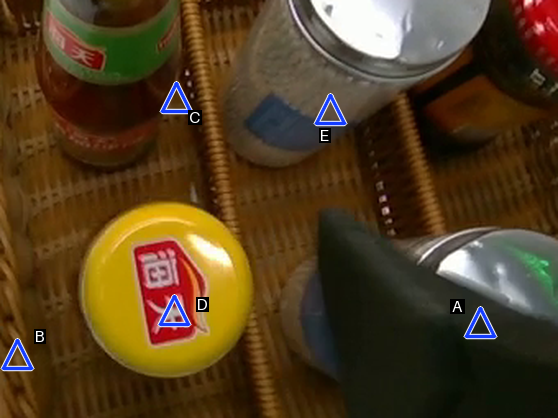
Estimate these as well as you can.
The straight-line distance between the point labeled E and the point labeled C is 12.0 cm.
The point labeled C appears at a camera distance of 32.2 cm.
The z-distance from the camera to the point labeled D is 17.4 cm.
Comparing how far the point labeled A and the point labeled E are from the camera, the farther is the point labeled E.
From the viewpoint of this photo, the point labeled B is 24.1 cm away.
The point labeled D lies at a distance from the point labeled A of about 10.3 cm.
